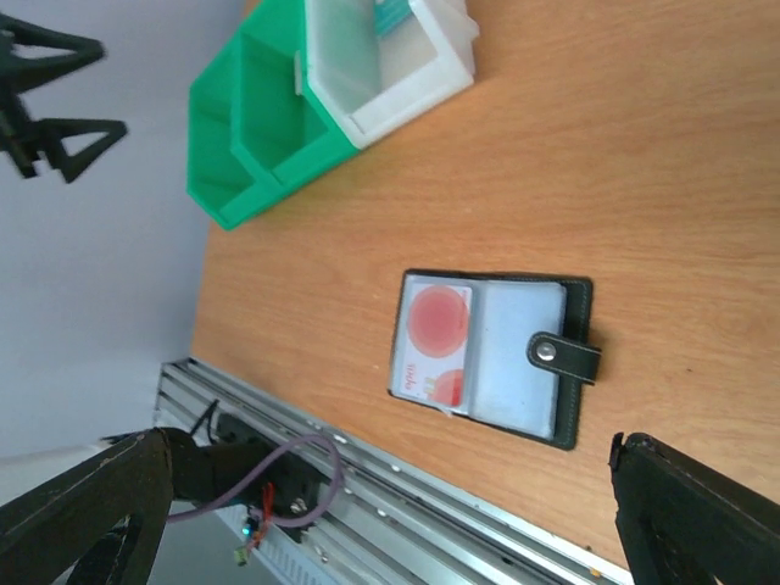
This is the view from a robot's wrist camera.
- gripper advance to level with the black card holder located at (564, 354): 0.158 metres.
- TCP lateral offset to the black card holder located at (564, 354): 0.099 metres to the right.
